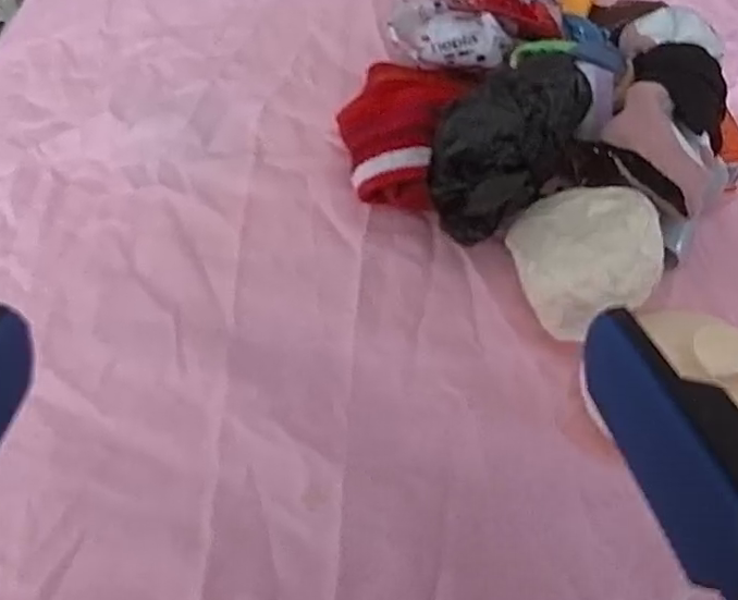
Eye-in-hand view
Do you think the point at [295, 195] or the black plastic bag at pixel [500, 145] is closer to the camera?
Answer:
The black plastic bag at pixel [500, 145].
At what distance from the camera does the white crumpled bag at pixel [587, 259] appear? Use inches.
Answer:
8.1 in.
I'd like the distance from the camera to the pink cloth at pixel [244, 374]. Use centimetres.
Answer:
21.9 cm.
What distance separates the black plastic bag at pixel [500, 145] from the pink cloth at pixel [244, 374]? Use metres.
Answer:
0.111 m.
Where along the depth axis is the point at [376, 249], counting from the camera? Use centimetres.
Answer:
25.2 cm.
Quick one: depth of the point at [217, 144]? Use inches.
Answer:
10.8 in.
